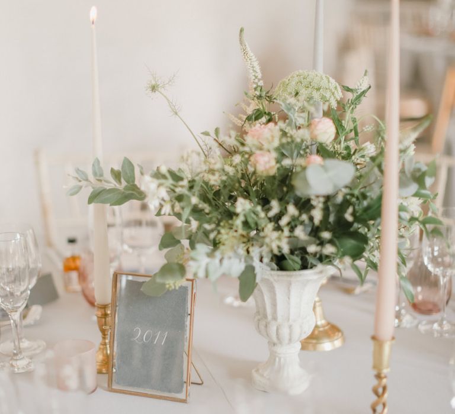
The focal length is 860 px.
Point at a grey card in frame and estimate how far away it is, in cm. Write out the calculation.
Position in the image: (150, 338)
Opposite edges: (142, 282), (154, 390)
Size in pixels = √((154 − 142)² + (390 − 282)²) = 109 px
Physical size ≈ 11.0 cm
Depth = focal length × physical size ÷ size in pixels = 860 × 11.0 ÷ 109 = 86.8 cm
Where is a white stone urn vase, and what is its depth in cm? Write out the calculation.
Position in the image: (285, 326)
Opposite edges: (276, 391), (292, 272)
Size in pixels = √((292 − 276)² + (391 − 272)²) = 120 px
Physical size ≈ 12.0 cm
Depth = focal length × physical size ÷ size in pixels = 860 × 12.0 ÷ 120 = 86.0 cm
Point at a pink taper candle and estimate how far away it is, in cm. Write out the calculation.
Position in the image: (99, 208)
Opposite edges: (92, 7), (102, 303)
Size in pixels = √((102 − 92)² + (303 − 7)²) = 296 px
Physical size ≈ 31.6 cm
Depth = focal length × physical size ÷ size in pixels = 860 × 31.6 ÷ 296 = 91.8 cm
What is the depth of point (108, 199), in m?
0.86
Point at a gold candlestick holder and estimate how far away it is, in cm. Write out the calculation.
Position in the image: (381, 374)
Opposite edges: (380, 413), (382, 340)
Size in pixels = √((382 − 380)² + (413 − 340)²) = 73 px
Physical size ≈ 6.2 cm
Depth = focal length × physical size ÷ size in pixels = 860 × 6.2 ÷ 73 = 73.0 cm
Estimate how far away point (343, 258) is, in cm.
80.9
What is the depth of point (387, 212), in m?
0.73
